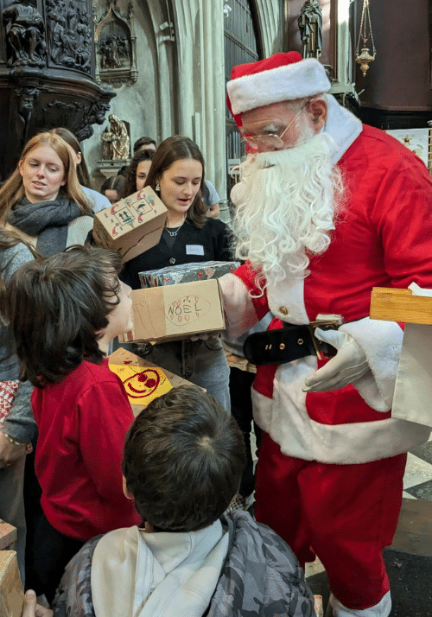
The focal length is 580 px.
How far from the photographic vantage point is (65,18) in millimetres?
3316

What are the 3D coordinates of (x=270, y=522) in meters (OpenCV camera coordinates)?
(0.17, 0.68, 1.83)

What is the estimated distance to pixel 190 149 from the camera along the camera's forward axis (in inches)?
101

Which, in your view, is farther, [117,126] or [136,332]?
[117,126]

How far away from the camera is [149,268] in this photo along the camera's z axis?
243cm

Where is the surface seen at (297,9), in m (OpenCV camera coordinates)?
(1.56, -5.70, 11.04)

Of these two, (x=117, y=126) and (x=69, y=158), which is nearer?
(x=69, y=158)

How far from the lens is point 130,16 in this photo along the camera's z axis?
242 inches

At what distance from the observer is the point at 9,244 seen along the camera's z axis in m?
1.75

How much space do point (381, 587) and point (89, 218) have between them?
73.6 inches

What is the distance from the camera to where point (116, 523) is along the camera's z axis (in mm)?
1469

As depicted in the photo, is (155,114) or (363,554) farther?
(155,114)

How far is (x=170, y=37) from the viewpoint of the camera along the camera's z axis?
621 cm

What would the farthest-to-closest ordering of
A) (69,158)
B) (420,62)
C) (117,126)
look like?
(420,62) → (117,126) → (69,158)

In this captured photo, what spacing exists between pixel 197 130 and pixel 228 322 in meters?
5.04

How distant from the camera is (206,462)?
3.36 ft

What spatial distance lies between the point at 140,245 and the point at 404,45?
1216cm

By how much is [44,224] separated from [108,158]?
153 inches

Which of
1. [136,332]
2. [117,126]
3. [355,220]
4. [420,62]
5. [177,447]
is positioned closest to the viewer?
[177,447]

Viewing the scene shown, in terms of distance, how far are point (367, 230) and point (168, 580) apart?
3.25 ft

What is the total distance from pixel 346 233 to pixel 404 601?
1.33m

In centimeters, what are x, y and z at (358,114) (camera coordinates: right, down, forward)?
(315, -428, 1276)

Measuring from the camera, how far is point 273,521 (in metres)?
1.82
